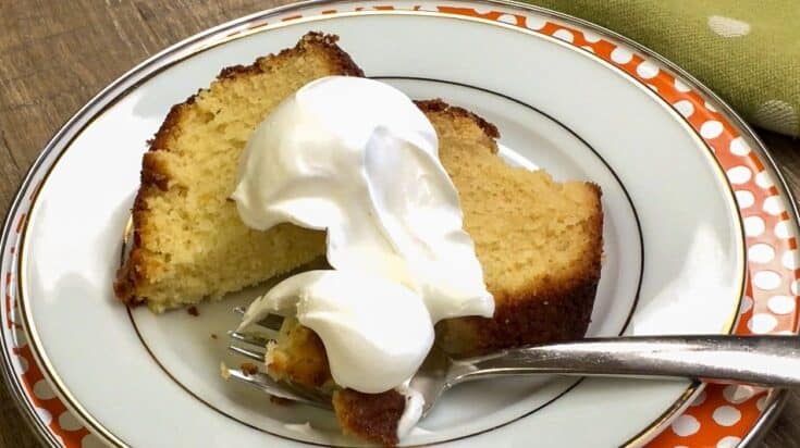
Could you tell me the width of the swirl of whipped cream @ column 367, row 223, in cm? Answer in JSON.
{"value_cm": 6.5}

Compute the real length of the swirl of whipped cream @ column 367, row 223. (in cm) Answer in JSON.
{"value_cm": 9.2}

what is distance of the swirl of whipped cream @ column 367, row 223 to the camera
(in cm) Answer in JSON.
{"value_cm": 36.2}

